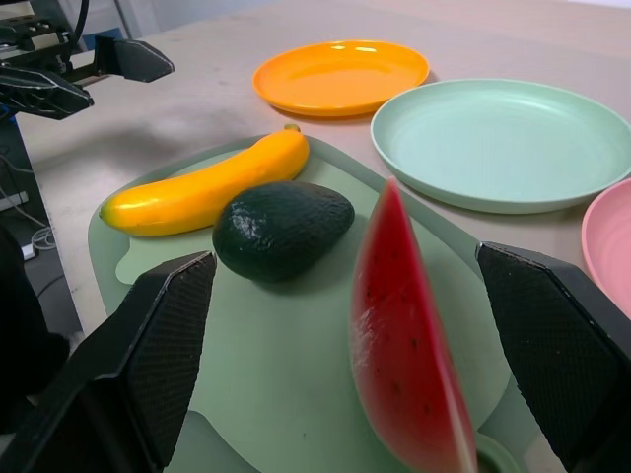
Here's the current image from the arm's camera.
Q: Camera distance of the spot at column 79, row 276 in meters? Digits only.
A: 0.250
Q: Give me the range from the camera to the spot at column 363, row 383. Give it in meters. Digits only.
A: 0.144
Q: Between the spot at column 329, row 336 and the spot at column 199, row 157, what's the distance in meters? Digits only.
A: 0.215
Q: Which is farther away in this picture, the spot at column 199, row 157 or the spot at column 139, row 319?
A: spot at column 199, row 157
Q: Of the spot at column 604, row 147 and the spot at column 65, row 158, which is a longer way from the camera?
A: spot at column 65, row 158
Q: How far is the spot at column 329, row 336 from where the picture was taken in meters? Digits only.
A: 0.195
